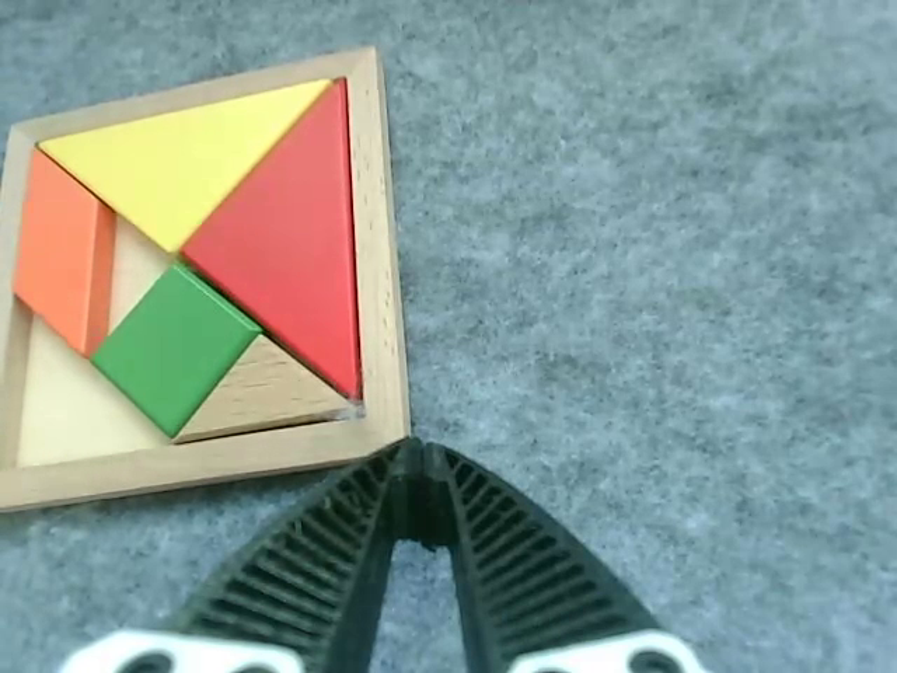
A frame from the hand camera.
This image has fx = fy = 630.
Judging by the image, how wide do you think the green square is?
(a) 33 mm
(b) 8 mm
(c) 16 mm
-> a
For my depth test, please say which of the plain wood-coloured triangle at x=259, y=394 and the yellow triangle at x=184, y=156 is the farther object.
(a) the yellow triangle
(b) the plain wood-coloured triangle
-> a
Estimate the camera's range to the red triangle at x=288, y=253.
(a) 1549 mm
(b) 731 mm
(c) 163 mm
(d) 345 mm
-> c
